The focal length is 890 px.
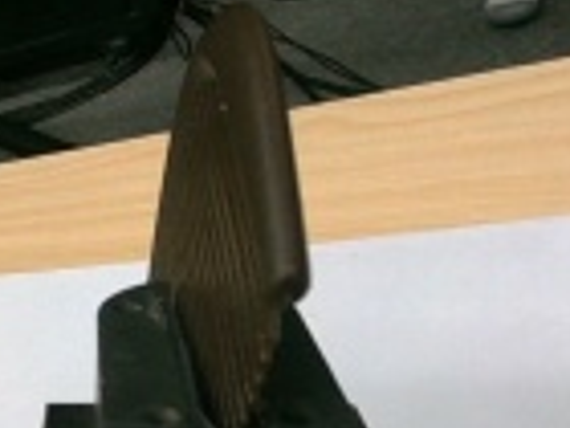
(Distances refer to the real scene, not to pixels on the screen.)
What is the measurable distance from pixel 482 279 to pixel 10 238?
24.9 centimetres

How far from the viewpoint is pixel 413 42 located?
144.2cm

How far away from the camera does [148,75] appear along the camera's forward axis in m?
1.699

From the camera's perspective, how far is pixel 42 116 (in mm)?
1679

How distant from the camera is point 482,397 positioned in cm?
26.5

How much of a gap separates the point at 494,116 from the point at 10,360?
0.215m

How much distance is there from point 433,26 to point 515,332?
1221mm

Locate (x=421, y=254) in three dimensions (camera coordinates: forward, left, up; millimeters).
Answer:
(308, -43, -14)

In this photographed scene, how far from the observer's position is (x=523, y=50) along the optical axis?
1.342m

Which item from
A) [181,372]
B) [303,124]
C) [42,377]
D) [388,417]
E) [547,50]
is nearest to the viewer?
[181,372]

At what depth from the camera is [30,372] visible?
13.38 inches

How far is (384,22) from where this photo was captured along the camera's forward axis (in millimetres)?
1502

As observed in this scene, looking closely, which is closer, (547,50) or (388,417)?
(388,417)

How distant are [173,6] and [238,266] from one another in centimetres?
171.7

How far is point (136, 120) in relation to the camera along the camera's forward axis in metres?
1.624

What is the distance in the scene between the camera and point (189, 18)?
173.2 centimetres

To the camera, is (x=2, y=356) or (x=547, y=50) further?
(x=547, y=50)

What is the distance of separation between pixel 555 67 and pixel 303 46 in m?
1.187

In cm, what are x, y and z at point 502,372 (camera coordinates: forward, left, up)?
(26.8, -6.1, -4.6)

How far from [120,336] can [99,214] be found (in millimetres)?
338

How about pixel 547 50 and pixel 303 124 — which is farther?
pixel 547 50

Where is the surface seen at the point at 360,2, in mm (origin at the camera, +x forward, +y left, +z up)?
(1560, -114, 347)

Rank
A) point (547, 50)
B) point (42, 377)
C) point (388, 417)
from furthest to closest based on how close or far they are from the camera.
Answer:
point (547, 50), point (42, 377), point (388, 417)
